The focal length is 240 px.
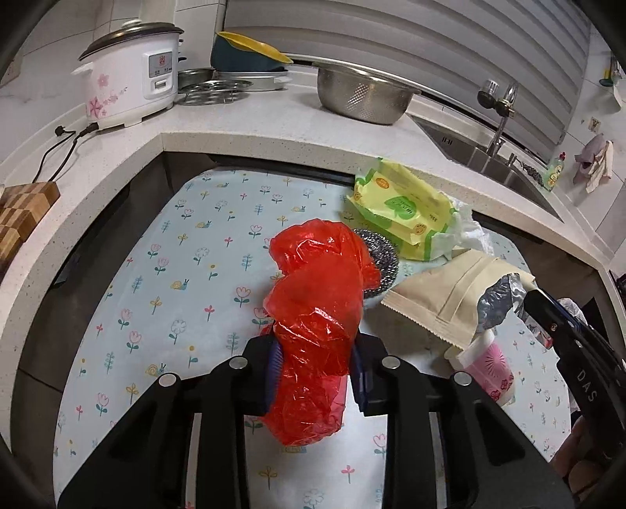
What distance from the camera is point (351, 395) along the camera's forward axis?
17.8 centimetres

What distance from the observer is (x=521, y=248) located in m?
0.452

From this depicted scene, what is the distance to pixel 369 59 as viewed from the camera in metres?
0.650

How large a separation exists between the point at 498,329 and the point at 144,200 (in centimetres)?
58.9

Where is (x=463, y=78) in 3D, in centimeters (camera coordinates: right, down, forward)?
(59.4, -70.0, 62.3)

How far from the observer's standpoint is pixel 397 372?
7.1 cm

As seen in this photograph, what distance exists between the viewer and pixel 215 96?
45.9 cm

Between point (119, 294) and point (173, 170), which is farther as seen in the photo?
point (173, 170)

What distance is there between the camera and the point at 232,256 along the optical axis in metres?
0.268

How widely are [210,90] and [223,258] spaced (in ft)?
1.565

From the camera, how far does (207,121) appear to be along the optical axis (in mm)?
367

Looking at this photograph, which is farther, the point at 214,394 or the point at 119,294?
the point at 119,294

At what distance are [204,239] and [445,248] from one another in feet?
0.993

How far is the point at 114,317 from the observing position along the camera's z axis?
0.185m

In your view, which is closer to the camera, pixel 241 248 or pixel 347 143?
pixel 241 248

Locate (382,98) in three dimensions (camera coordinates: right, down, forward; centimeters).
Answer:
(14.9, -33.9, 42.8)

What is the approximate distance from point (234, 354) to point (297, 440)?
0.114 m

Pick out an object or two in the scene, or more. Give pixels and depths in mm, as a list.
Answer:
- table [164, 274]: 235 mm
- crumpled red plastic bag [317, 313]: 99 mm
